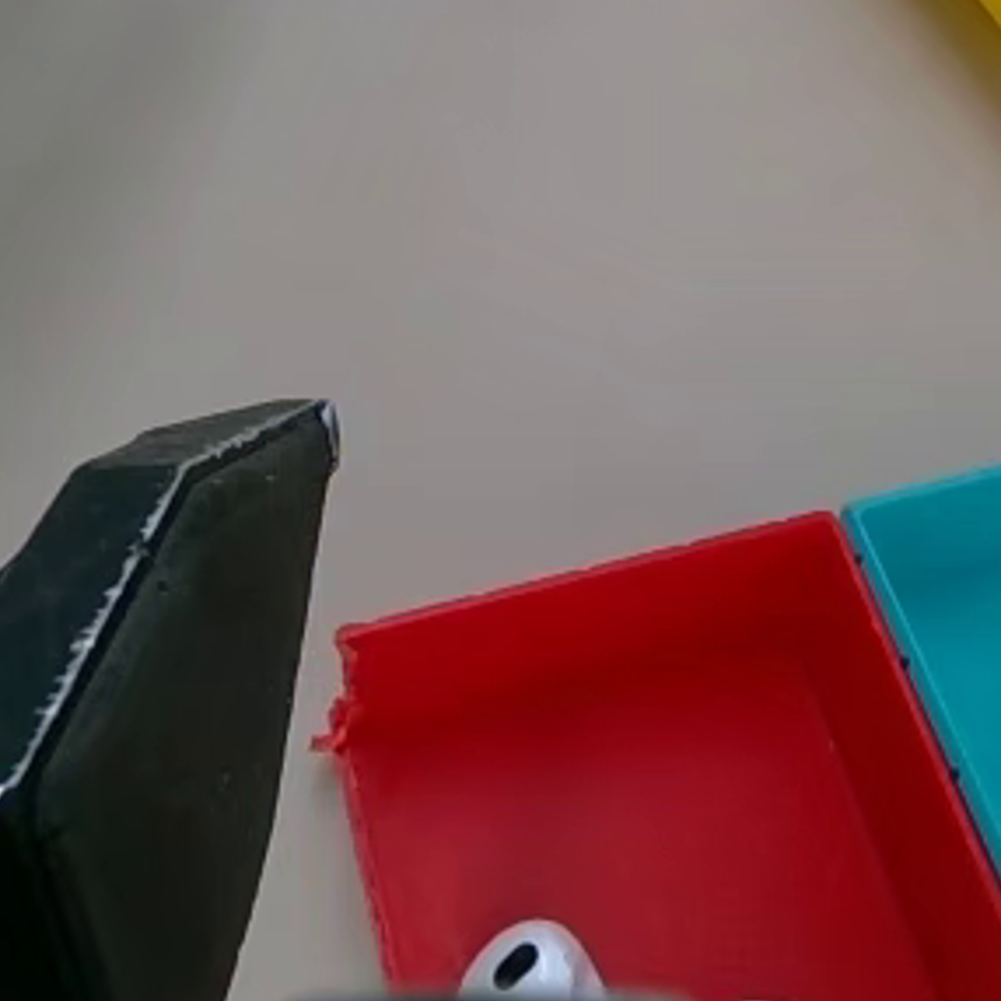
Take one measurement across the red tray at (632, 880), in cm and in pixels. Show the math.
Physical span ≈ 7.6 cm
Edges: (378, 943), (960, 801)
Apparent span = √((960 − 378)² + (943 − 801)²) = 599 px
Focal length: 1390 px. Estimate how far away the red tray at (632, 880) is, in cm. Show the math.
Distance = focal length × physical span / apparent span = 1390 × 7.6 / 599 = 17.6 cm
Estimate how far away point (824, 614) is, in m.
0.20
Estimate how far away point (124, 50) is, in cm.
26.2
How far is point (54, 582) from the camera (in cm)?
6.6
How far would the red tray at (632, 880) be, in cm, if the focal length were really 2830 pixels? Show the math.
Distance = focal length × physical span / apparent span = 2830 × 7.6 / 599 = 35.9 cm
